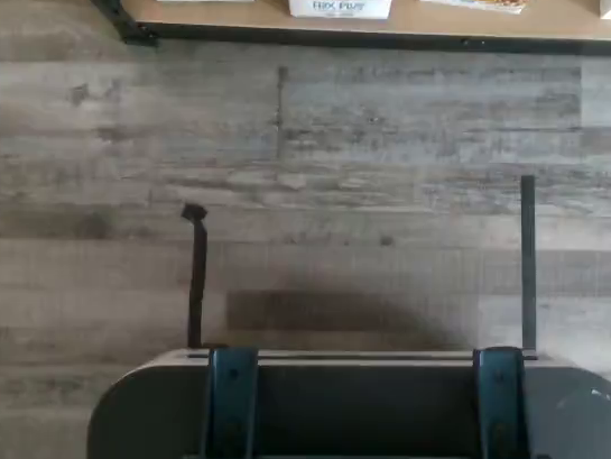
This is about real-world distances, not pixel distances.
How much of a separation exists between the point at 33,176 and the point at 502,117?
0.664 m

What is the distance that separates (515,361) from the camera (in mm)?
584

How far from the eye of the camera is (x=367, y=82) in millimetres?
952

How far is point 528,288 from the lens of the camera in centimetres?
93.0

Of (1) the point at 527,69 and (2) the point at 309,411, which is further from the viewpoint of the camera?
(1) the point at 527,69

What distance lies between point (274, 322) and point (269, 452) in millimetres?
336

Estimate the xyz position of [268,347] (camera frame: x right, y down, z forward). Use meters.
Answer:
(-0.052, 0.165, 0.946)

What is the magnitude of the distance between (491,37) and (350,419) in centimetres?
53.6

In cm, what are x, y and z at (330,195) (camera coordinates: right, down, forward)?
(3.5, -4.7, 94.8)

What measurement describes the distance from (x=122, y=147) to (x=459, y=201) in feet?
1.570

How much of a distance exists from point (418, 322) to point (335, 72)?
0.370 metres

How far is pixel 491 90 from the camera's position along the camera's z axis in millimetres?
943

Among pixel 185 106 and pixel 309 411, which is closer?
pixel 309 411

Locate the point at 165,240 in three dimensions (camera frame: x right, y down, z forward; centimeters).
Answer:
(-19.7, 1.6, 95.9)

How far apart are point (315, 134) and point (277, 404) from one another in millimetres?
446

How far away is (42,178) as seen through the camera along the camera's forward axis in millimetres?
971

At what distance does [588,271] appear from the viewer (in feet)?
3.045

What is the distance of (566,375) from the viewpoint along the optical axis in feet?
2.013

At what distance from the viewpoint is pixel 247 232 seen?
37.52 inches

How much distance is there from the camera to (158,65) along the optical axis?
969 mm
